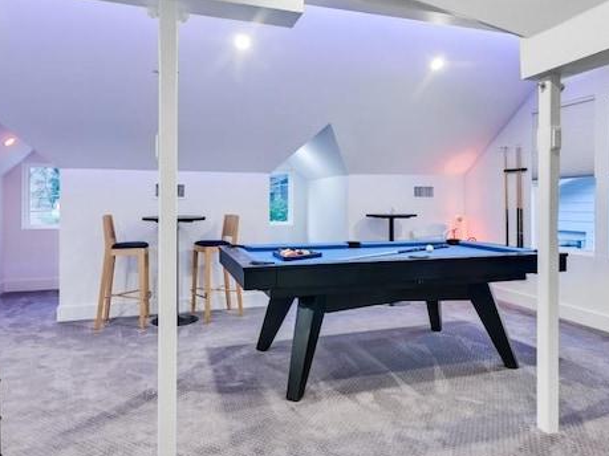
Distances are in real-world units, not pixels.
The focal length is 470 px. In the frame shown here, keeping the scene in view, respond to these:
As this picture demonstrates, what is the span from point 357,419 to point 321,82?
316cm

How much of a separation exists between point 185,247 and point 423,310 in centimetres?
271

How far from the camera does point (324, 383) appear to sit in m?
3.09

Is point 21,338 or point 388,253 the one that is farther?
point 21,338

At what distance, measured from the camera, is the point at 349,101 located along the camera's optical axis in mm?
4849

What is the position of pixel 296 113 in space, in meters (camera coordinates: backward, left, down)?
(-4.82, 0.08, -1.20)

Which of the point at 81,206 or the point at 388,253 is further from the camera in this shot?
the point at 81,206

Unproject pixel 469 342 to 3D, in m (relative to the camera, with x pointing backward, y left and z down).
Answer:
(-3.90, -1.39, 0.96)

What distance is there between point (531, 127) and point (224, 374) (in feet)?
13.8

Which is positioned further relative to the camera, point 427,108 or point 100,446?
point 427,108

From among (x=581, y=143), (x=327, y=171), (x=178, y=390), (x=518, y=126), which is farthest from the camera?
(x=327, y=171)

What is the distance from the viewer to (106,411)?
2739 mm

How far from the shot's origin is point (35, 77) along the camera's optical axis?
393 centimetres

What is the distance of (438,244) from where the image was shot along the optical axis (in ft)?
13.6

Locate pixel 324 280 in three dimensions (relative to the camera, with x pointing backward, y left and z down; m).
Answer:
(-2.72, -0.12, 0.30)

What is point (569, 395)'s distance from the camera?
281 cm

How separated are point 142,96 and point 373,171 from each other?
2.84 meters

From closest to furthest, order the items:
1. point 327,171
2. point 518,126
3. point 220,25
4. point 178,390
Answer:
1. point 178,390
2. point 220,25
3. point 518,126
4. point 327,171

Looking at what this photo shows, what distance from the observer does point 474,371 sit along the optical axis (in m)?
3.24

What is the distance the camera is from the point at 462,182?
6241 mm

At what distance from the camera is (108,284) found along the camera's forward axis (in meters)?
4.60

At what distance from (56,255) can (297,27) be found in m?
4.61

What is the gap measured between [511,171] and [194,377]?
412 cm
